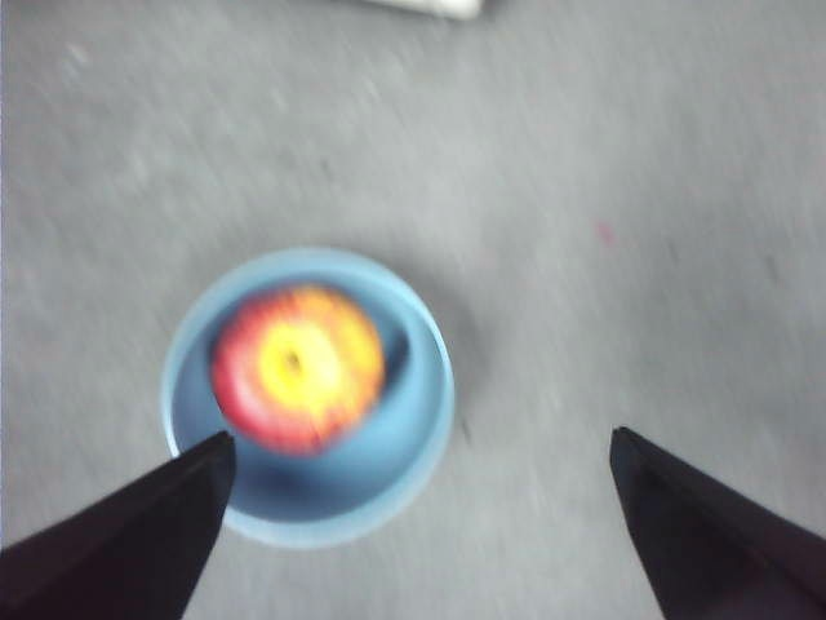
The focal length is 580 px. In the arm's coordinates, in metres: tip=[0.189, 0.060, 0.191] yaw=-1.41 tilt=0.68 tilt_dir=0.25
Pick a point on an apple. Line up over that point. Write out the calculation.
Apple: at (298, 368)
Spot straight below the gripper: (447, 472)
Offset right in the image ≈ -0.058 m
Offset up in the image ≈ 0.038 m
Image right, in the arm's axes = (cos(yaw), sin(yaw)) = (cos(-1.41), sin(-1.41)) = (0.160, -0.987)
Image up, in the arm's axes = (-sin(yaw), cos(yaw)) = (0.987, 0.160)
Move = offset right * image right + offset up * image up = -0.058 * (0.160, -0.987) + 0.038 * (0.987, 0.160) = (0.028, 0.063) m
Goal = tip + move = (0.189, 0.060) + (0.028, 0.063) = (0.217, 0.123) m
Length of the move = sqrt(0.028^2 + 0.063^2) = 0.069 m
Lined up to begin with (within 0.02 m)? 0.069 >= 0.02, so no
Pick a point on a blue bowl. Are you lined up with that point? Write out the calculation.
Blue bowl: at (389, 485)
Spot straight below the gripper: (447, 472)
Offset right in the image ≈ -0.023 m
Offset up in the image ≈ -0.007 m
Image right, in the arm's axes = (cos(yaw), sin(yaw)) = (cos(-1.41), sin(-1.41)) = (0.160, -0.987)
Image up, in the arm's axes = (-sin(yaw), cos(yaw)) = (0.987, 0.160)
Move = offset right * image right + offset up * image up = -0.023 * (0.160, -0.987) + (-0.007) * (0.987, 0.160) = (-0.011, 0.022) m
Goal = tip + move = (0.189, 0.060) + (-0.011, 0.022) = (0.178, 0.082) m
Length of the move = sqrt((-0.011)^2 + 0.022^2) = 0.025 m
Lined up (within 0.02 m)? 0.025 >= 0.02, so no
